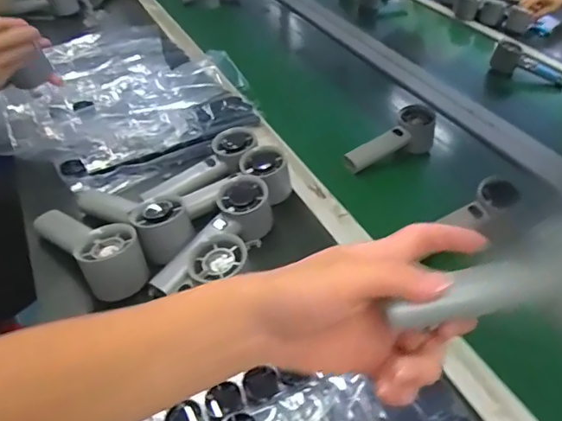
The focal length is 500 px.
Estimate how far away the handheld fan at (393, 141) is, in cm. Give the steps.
Edges: (344, 155), (435, 128)
Physical span ≈ 14.2 cm
Span in pixels = √((435 - 344)² + (155 - 128)²) = 95 px
Distance from the camera = focal length · physical span / span in pixels = 500 · 14.2 / 95 = 74.7 cm
